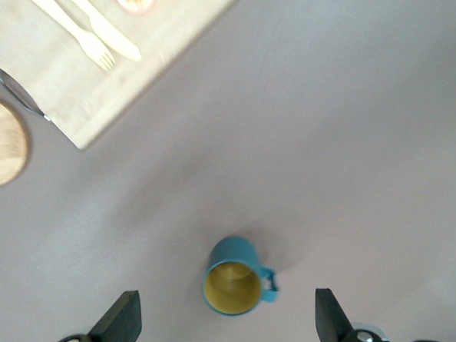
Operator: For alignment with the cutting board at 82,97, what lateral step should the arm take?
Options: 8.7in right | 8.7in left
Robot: 8.7in left
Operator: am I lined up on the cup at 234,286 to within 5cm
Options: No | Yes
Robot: No
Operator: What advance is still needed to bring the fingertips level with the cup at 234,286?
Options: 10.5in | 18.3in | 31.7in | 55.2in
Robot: 10.5in
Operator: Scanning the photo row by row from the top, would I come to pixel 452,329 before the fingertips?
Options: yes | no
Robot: no
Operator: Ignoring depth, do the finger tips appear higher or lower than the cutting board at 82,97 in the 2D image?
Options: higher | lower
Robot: lower
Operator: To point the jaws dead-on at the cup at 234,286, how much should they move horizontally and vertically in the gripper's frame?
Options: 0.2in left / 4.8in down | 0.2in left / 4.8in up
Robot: 0.2in left / 4.8in down
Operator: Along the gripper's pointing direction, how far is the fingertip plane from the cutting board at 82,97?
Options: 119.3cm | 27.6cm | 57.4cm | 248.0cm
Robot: 27.6cm
